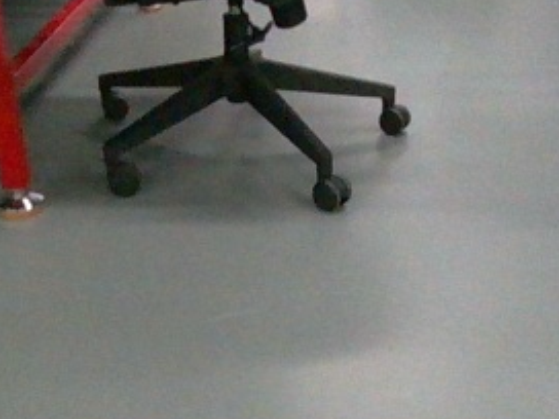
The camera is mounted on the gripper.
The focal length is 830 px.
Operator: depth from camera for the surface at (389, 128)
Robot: roughly 171.3cm
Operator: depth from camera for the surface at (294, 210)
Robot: roughly 141.3cm
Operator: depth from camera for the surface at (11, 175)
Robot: roughly 136.8cm
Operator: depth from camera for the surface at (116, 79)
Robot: roughly 174.5cm
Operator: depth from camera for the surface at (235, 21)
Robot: roughly 156.6cm
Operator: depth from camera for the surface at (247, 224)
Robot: roughly 136.6cm
